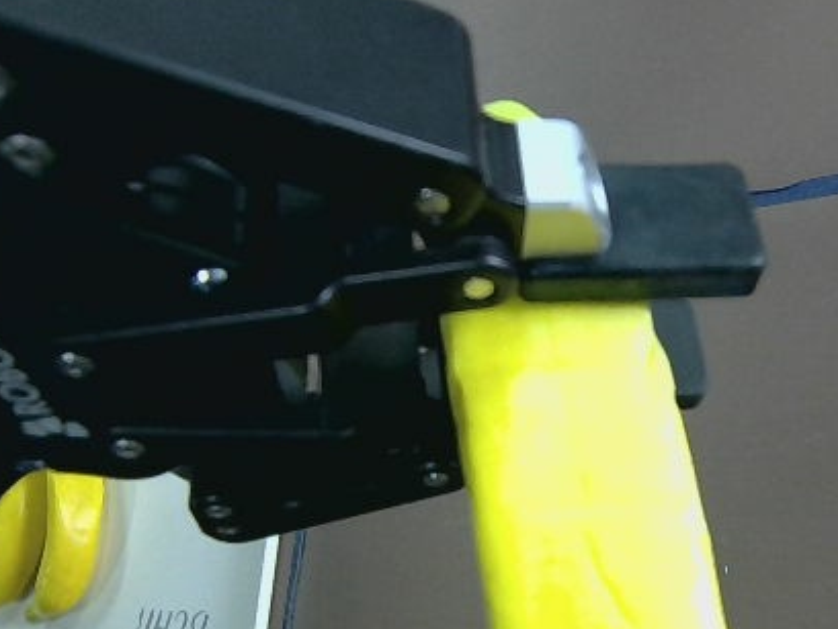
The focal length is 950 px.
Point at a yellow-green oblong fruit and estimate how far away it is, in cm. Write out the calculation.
Position in the image: (74, 513)
Endpoints: (43, 545), (98, 553)
Apparent span = sqrt((98 - 43)**2 + (553 - 545)**2) = 56 px
Actual span ~ 3.8 cm
Depth = focal length * actual span / apparent span = 950 * 3.8 / 56 = 64.5 cm
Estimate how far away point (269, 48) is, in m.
0.127
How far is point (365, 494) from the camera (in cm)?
19.9
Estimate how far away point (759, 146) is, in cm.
47.0
